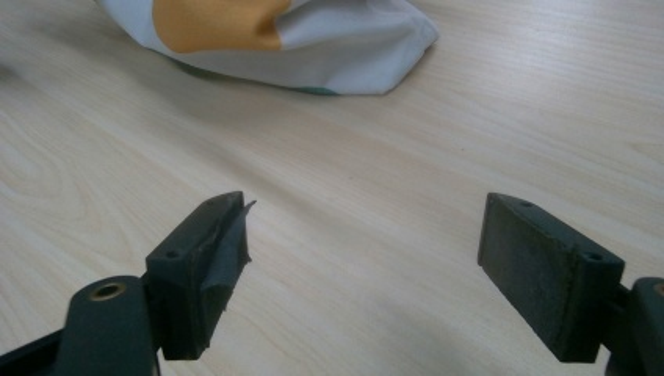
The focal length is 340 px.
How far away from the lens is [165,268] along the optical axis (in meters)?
0.065

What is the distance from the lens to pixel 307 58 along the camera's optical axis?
197 millimetres

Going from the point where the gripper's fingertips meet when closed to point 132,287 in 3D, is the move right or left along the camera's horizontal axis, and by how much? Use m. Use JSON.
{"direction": "left", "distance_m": 0.047}

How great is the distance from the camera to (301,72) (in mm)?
208

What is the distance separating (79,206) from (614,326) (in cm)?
23.3

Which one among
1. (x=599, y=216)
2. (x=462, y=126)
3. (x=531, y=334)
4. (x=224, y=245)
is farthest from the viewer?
(x=462, y=126)

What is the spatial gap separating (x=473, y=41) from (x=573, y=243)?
0.718 feet

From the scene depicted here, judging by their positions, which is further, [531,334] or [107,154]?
[107,154]

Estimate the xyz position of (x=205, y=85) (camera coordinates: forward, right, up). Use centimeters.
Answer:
(24.6, -9.1, 7.5)

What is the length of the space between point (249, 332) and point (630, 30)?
1.018 ft

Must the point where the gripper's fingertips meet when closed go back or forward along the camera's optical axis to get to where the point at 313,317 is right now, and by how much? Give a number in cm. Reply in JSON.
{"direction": "forward", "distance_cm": 2.8}

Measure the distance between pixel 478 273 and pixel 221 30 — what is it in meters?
0.170

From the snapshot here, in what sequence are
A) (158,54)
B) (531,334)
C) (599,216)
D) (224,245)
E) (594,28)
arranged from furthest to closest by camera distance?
(158,54) > (594,28) > (599,216) > (531,334) > (224,245)

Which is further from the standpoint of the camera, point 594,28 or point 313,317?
point 594,28

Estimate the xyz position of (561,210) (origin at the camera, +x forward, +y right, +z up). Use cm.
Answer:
(15.8, 10.8, -1.0)

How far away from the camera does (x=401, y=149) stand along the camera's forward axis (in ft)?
0.623

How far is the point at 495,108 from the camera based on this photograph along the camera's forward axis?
20.2 centimetres

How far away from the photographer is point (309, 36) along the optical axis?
0.178 m

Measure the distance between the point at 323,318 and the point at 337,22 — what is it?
14.8cm

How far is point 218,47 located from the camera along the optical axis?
0.186 metres

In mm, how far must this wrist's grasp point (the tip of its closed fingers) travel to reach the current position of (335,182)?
70

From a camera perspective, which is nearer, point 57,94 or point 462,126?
point 462,126

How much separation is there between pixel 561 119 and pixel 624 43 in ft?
0.313

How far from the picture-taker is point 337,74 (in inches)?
8.33

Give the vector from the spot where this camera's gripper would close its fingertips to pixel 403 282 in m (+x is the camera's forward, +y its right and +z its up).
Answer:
(0.033, 0.022, -0.032)

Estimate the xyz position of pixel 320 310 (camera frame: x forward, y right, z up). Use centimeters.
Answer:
(14.1, -0.4, -5.1)

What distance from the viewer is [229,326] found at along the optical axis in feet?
0.463
